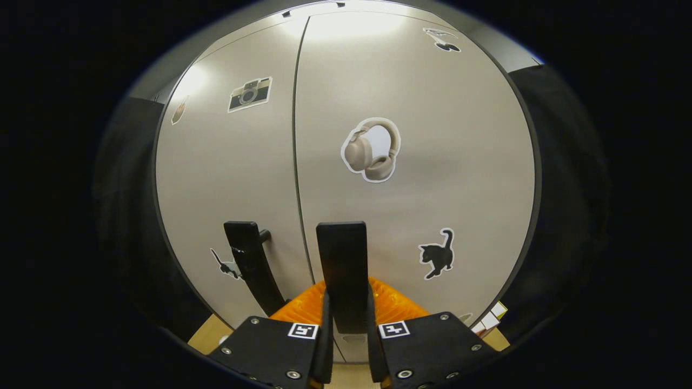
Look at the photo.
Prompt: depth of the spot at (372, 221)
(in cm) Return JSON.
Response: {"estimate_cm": 14.9}

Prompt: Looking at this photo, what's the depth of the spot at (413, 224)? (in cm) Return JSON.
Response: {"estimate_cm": 14.6}

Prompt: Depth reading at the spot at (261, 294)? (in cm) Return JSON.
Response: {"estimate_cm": 11.7}

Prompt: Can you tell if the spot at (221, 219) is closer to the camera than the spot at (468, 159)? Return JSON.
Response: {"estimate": false}

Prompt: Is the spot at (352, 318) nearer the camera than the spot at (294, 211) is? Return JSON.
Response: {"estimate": true}

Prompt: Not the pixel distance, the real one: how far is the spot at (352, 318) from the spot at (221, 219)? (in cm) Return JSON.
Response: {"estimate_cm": 17.2}

